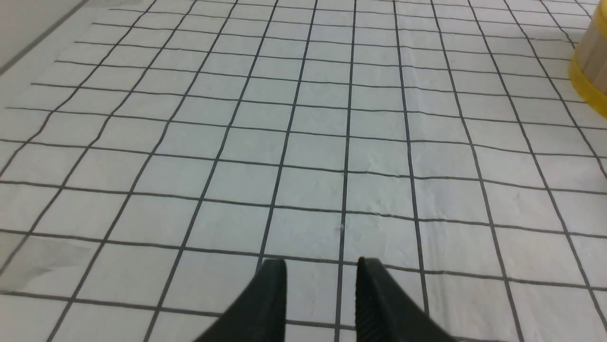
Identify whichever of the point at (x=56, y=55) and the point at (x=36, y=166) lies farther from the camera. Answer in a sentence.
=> It would be the point at (x=56, y=55).
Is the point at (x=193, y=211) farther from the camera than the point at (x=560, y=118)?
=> No
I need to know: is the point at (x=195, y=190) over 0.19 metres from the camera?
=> Yes
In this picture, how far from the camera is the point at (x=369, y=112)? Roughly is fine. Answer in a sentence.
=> It's roughly 0.37 metres from the lens.
